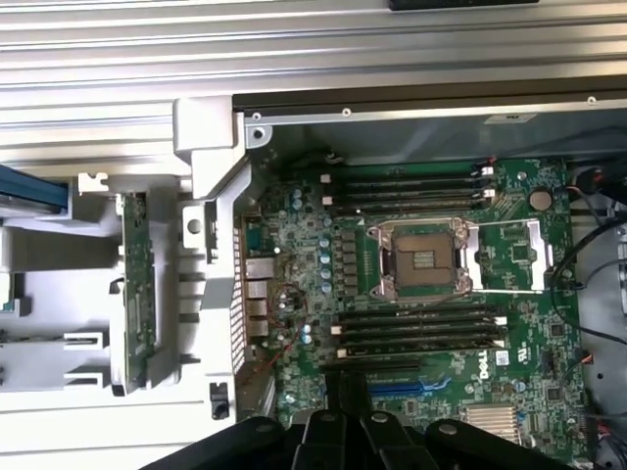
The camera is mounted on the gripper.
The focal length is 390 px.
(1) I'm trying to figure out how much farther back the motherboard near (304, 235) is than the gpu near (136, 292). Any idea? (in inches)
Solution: 1.9
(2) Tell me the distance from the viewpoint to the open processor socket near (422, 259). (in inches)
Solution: 14.1
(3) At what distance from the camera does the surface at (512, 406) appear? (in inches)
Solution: 13.8
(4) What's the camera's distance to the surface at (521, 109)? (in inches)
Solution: 8.5
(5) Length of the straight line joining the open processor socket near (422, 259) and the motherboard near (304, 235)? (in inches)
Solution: 4.4
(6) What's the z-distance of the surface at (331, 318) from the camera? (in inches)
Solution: 13.9
